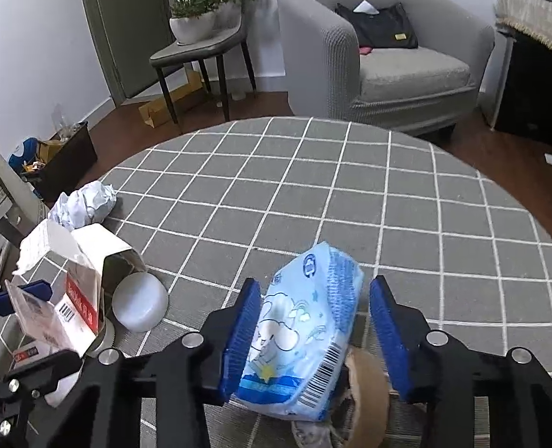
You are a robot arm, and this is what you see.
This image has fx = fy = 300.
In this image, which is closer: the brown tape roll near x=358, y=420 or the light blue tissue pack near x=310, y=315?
The closer one is the brown tape roll.
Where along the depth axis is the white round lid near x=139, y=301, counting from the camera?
Depth: 16.5 centimeters.
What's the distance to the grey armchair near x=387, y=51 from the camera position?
It's roughly 87.7 centimeters from the lens.
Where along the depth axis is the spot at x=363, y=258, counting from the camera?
Looks like 17.3 centimeters.
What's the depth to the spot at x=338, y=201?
20.9 centimeters.
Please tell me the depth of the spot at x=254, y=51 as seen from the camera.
Roughly 143.3 centimeters.
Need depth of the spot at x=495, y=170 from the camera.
Looks like 90.5 centimeters.
